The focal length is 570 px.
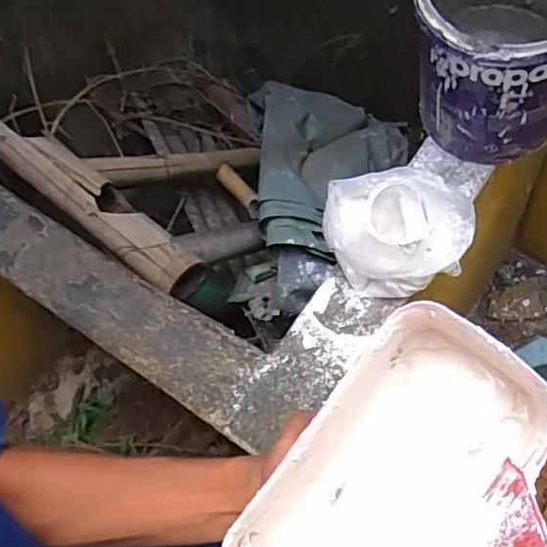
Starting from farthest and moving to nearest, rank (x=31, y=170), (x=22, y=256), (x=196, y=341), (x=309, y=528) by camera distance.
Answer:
(x=31, y=170), (x=22, y=256), (x=196, y=341), (x=309, y=528)

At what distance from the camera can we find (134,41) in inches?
54.60

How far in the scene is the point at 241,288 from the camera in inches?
42.80

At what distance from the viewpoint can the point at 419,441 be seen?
35.1 cm

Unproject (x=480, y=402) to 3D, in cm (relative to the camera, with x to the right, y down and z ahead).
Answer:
(13.3, 8.3, 33.8)

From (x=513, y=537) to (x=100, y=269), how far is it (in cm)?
60.7

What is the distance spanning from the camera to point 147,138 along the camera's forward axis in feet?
4.29

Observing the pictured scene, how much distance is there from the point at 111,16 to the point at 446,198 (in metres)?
0.99

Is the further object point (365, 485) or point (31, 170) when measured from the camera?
point (31, 170)

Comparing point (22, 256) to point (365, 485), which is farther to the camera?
point (22, 256)

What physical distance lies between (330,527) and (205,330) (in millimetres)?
367

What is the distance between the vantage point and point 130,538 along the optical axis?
0.40m

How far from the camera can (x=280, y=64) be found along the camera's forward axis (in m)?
1.38

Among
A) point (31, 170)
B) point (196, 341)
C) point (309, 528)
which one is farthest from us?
point (31, 170)

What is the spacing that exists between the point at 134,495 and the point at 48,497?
0.176ft

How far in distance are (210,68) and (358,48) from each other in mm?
420

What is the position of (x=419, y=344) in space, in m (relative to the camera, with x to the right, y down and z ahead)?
(0.097, 0.047, 0.358)

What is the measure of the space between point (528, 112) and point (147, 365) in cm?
50.6

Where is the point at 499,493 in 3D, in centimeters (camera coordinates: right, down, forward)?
(11.7, 11.4, 26.8)

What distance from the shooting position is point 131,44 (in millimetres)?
1391

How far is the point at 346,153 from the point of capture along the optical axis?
3.650 ft

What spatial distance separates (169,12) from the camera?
1.31 meters

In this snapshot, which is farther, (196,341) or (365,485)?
(196,341)
